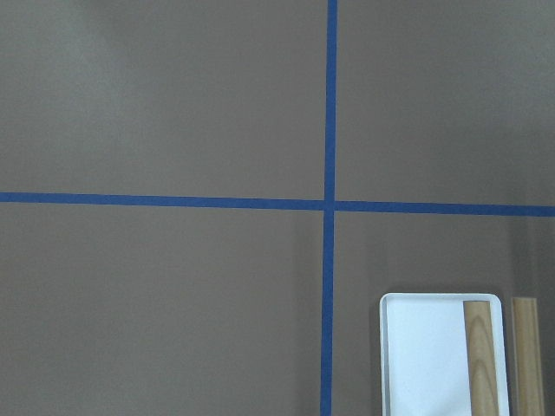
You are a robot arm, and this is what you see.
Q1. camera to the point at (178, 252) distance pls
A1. about 38.9 cm

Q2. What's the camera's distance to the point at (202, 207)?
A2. about 39.6 cm

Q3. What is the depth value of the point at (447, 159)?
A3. about 39.0 cm

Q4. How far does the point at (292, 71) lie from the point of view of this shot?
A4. about 41.4 cm

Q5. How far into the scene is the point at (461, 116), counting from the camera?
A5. about 39.6 cm

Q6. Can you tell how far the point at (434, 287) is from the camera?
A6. about 37.1 cm

